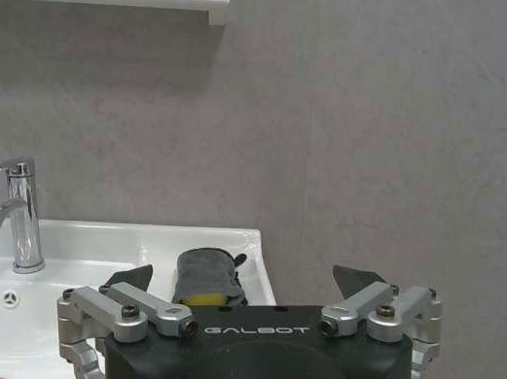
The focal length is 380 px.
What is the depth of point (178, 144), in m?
0.700
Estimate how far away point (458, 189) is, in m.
0.734
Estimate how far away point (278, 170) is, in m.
0.716
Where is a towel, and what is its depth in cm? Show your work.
Position in the image: (205, 278)
Edges: (176, 276), (238, 277)
Apparent span = sqrt((238 - 176)^2 + (277 - 276)^2) = 62 px
True span: about 9.4 cm
Depth = focal length * true span / apparent span = 380 * 9.4 / 62 = 57.6 cm
